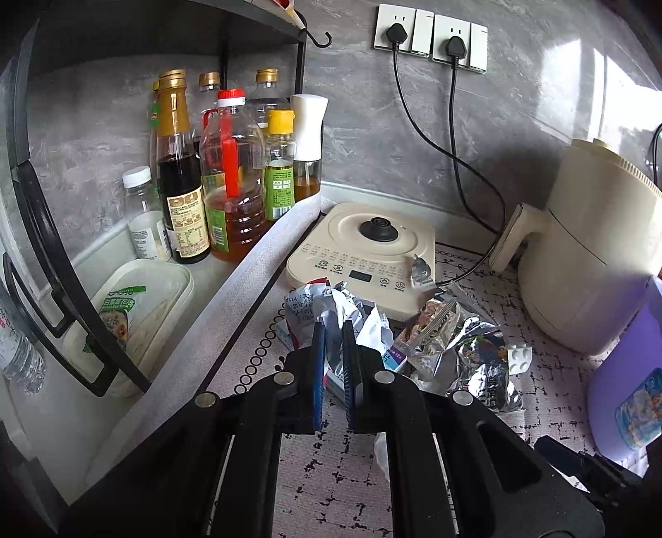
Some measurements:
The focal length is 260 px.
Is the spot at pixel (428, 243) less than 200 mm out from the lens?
No.
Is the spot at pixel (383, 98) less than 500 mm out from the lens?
Yes.
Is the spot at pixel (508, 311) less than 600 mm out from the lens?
Yes.
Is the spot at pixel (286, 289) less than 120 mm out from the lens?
No.
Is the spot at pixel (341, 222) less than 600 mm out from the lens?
Yes.
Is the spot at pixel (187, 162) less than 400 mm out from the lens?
Yes.
